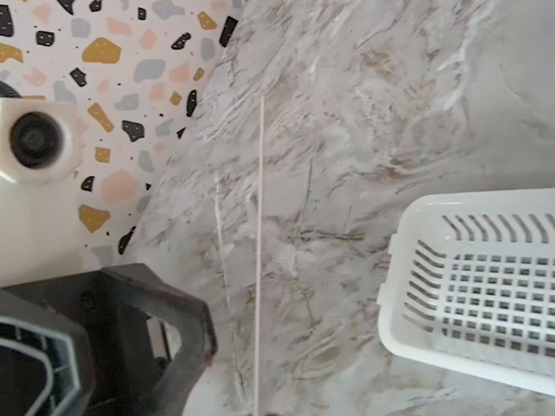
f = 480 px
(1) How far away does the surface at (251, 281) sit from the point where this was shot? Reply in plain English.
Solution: The estimated depth of the surface at (251, 281) from the camera is 50.6 centimeters.
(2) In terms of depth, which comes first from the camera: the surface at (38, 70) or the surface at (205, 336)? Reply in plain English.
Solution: When the surface at (38, 70) and the surface at (205, 336) are compared by distance to the camera, the closer is the surface at (205, 336).
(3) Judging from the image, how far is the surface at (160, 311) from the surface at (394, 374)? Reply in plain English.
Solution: The distance from the surface at (160, 311) to the surface at (394, 374) is 23.9 centimeters.
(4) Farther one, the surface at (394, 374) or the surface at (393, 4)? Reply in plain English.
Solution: As for the surface at (394, 374) and the surface at (393, 4), the farther away is the surface at (393, 4).
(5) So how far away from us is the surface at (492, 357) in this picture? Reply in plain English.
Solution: As far as I can tell, the surface at (492, 357) is 31.4 centimeters from the camera.
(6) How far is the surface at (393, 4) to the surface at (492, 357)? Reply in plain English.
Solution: The segment joining the surface at (393, 4) and the surface at (492, 357) has a length of 37.4 centimeters.
